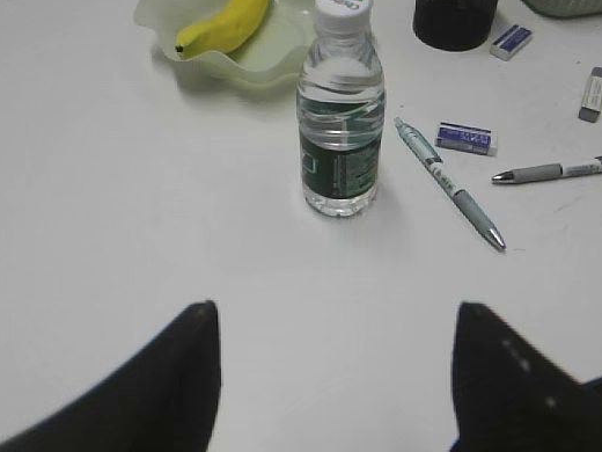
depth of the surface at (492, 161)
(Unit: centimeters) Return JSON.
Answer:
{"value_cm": 46.1}
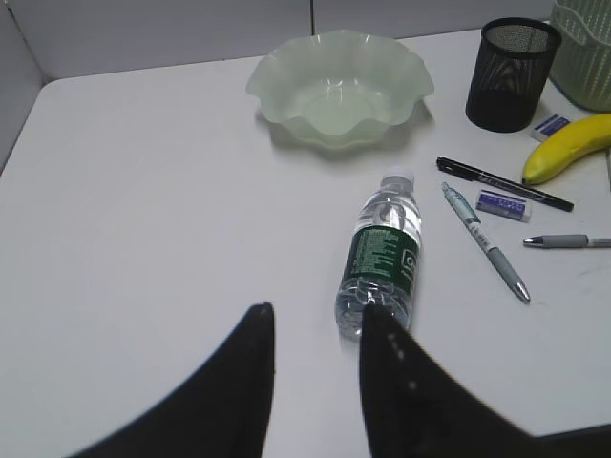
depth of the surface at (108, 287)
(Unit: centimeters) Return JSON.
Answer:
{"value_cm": 43.0}
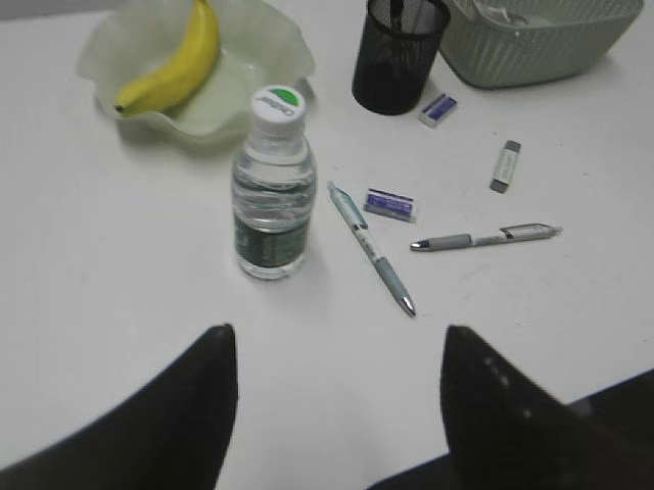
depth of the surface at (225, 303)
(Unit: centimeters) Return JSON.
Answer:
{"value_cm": 39.5}
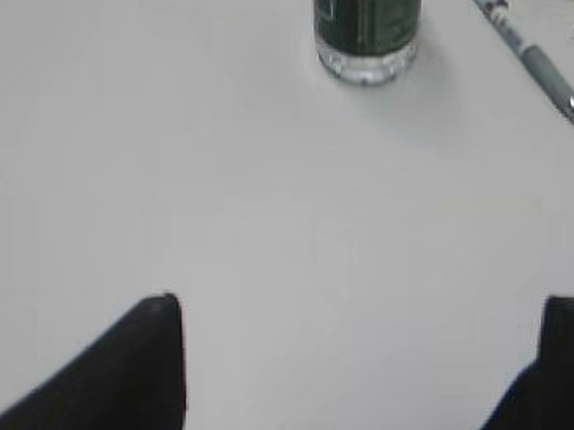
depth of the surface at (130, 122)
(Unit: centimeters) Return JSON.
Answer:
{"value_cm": 42.3}
